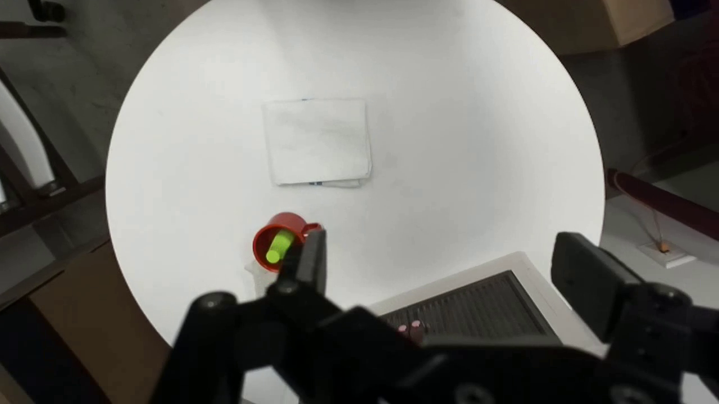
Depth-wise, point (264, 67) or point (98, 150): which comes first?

point (264, 67)

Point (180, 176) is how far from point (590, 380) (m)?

0.7 m

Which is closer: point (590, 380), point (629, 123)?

point (590, 380)

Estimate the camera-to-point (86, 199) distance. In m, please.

1.4 m

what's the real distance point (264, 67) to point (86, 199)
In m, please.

1.1 m

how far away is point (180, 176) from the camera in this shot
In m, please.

0.7 m

